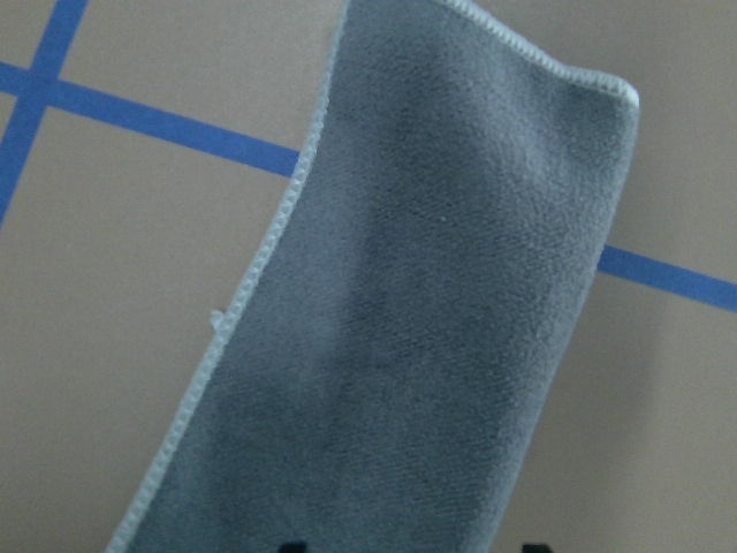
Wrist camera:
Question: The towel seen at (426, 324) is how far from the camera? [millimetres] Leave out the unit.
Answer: 173

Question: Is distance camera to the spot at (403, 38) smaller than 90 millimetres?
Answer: No

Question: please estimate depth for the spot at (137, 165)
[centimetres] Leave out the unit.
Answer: 18.1

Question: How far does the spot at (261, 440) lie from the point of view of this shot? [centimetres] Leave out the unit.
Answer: 17.4

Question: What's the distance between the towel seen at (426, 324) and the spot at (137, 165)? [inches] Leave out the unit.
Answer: 4.4

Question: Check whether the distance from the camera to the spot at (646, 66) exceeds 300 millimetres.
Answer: No

